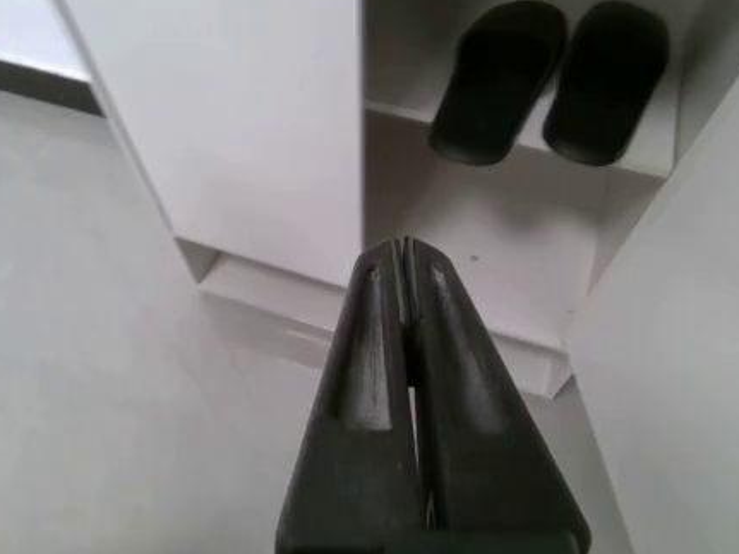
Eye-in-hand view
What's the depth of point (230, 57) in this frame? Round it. 50 centimetres
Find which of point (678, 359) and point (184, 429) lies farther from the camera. Point (184, 429)
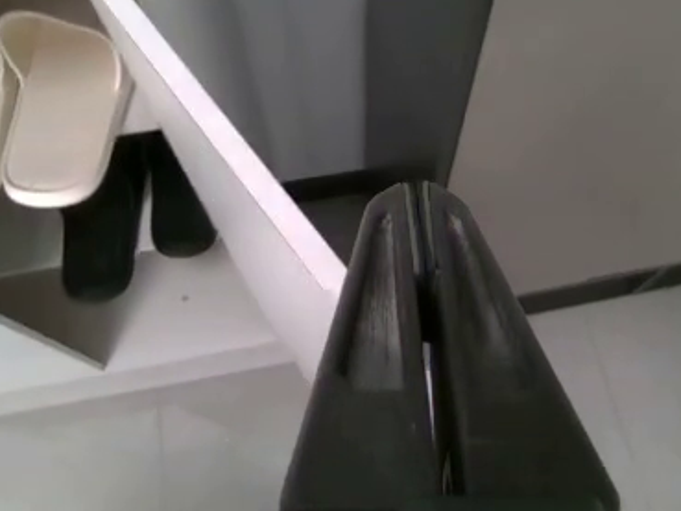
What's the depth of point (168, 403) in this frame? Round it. 110 centimetres
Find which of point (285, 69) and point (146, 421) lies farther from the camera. Point (146, 421)
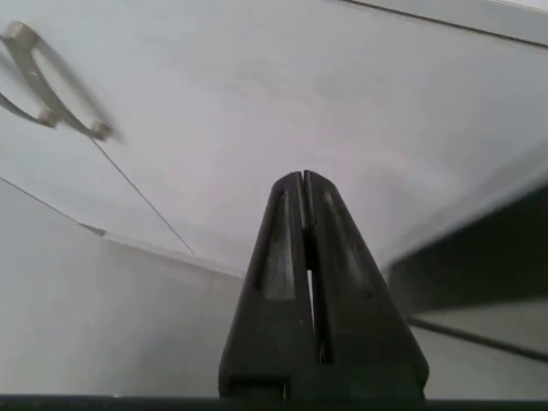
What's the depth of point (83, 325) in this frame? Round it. 97 centimetres
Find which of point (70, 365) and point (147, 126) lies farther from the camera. Point (70, 365)
